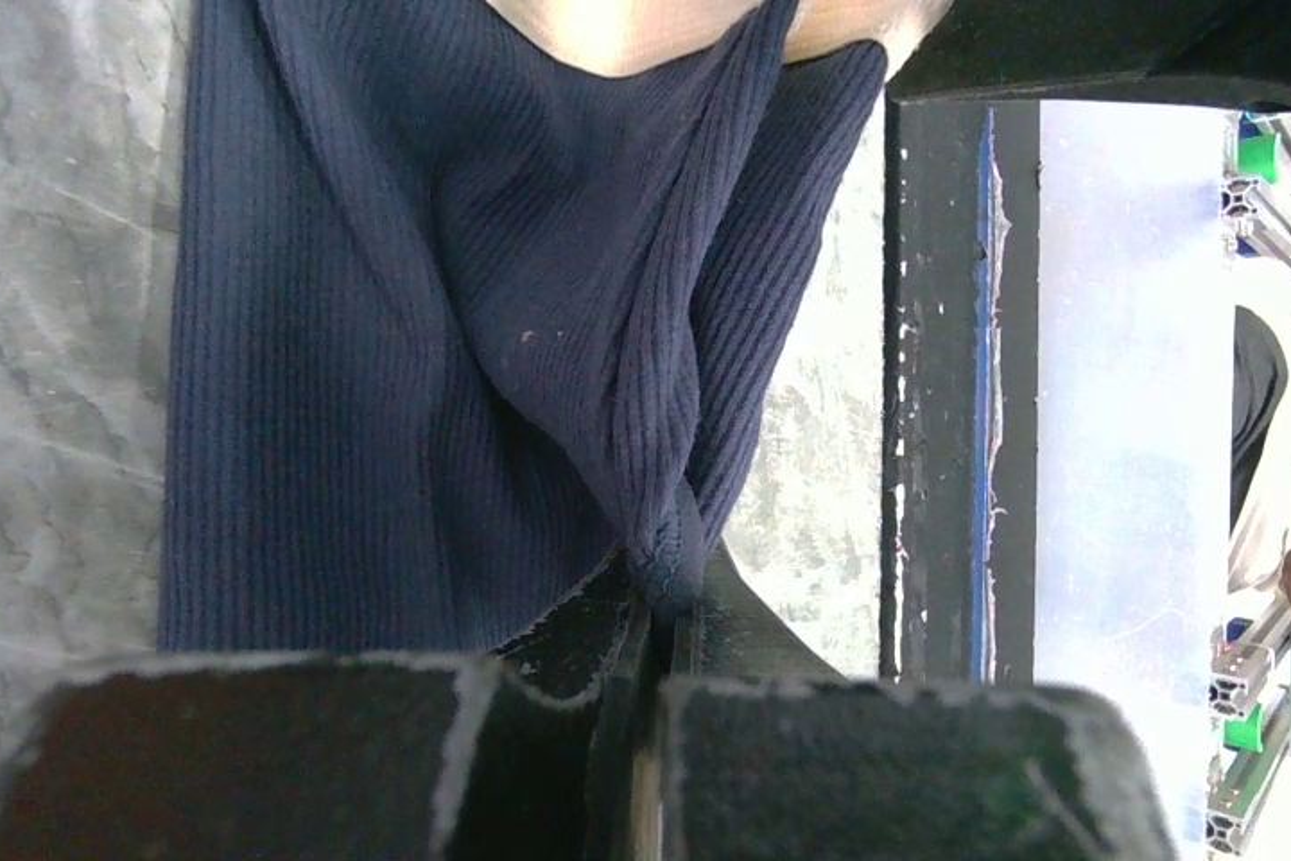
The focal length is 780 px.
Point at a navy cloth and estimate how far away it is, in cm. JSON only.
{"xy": [440, 343], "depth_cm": 14.4}
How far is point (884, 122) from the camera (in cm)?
26.8
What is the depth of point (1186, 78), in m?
0.118
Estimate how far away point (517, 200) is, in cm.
15.1
